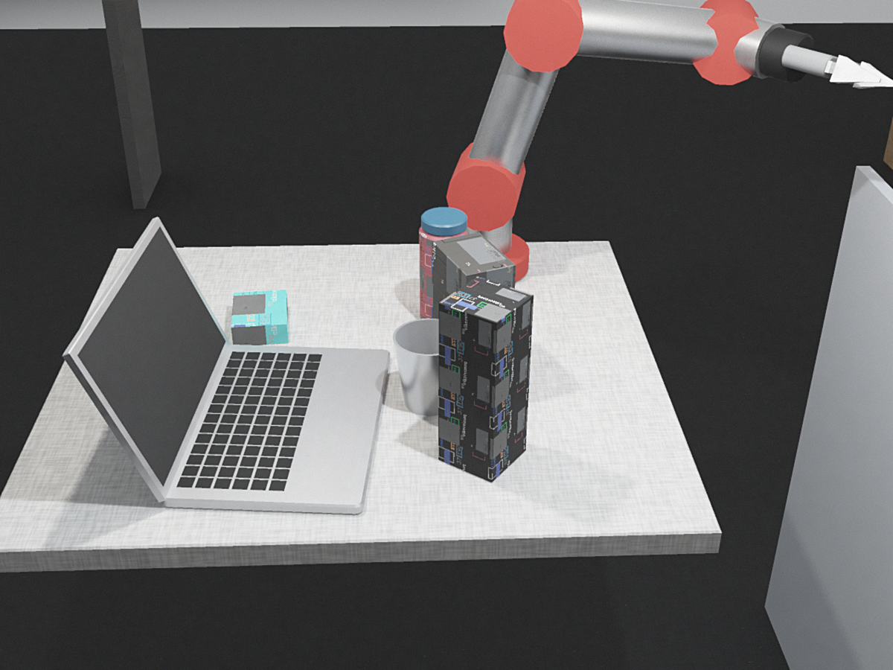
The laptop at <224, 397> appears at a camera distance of one hundred twenty-seven centimetres.
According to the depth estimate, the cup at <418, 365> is one hundred twenty-two centimetres from the camera.
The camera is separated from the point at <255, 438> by one hundred twenty centimetres.
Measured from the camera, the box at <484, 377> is one hundred ten centimetres away.
